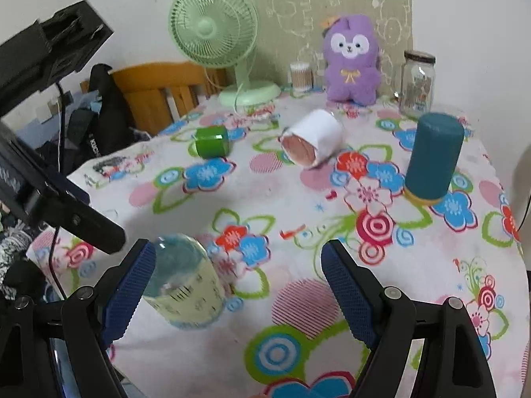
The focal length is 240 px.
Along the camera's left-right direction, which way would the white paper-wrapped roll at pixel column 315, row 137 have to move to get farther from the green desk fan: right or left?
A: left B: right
B: right
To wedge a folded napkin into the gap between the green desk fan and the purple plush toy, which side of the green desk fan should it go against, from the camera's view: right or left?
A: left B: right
B: right
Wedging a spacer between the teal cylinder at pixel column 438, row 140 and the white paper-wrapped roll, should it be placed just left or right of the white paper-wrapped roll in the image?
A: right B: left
A: right
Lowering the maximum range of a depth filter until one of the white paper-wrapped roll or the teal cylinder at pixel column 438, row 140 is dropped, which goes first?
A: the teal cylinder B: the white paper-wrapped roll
B: the white paper-wrapped roll
